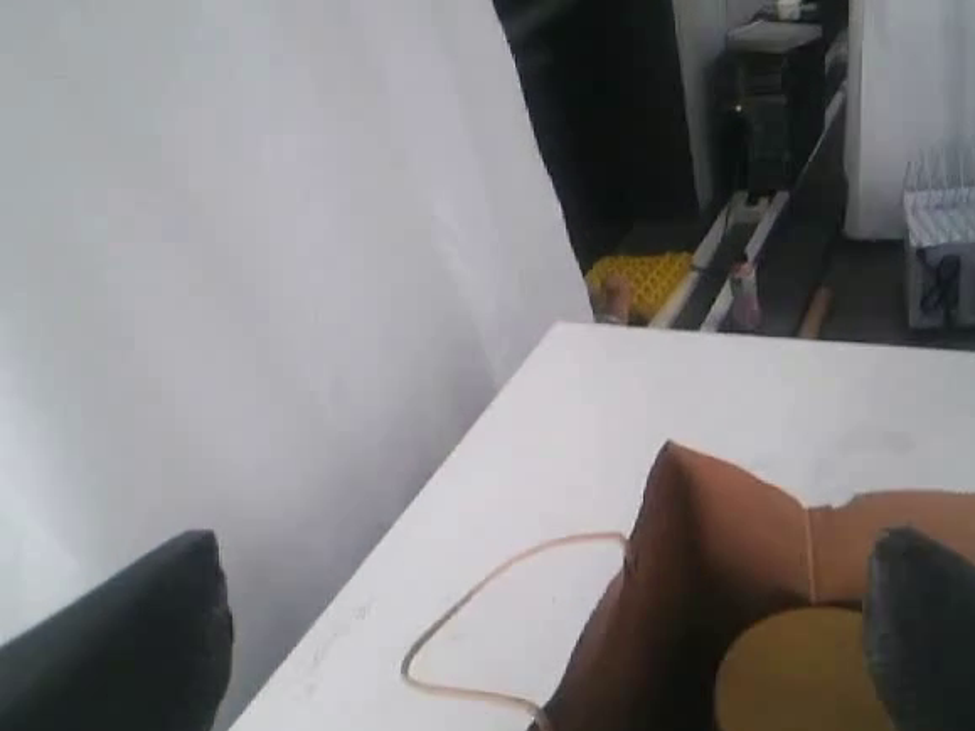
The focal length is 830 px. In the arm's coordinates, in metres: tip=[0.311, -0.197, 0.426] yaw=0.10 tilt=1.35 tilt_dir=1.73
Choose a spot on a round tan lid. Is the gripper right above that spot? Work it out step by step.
Round tan lid: at (809, 709)
Spot straight below the gripper: below the image
Error right in the image ~ 0.048 m
Error up in the image ~ 0.106 m
Image right, in the arm's axes = (cos(yaw), sin(yaw)) = (cos(0.10), sin(0.10)) = (0.995, 0.100)
Image up, in the arm's axes = (-sin(yaw), cos(yaw)) = (-0.100, 0.995)
Move = error right * image right + error up * image up = 0.048 * (0.995, 0.100) + 0.106 * (-0.100, 0.995) = (0.037, 0.110) m
Target = tip + move = (0.311, -0.197) + (0.037, 0.110) = (0.348, -0.087) m
Distance to move = sqrt(0.037**2 + 0.110**2) = 0.116 m
Lined up (within 0.02 m)? 0.116 >= 0.02, so no
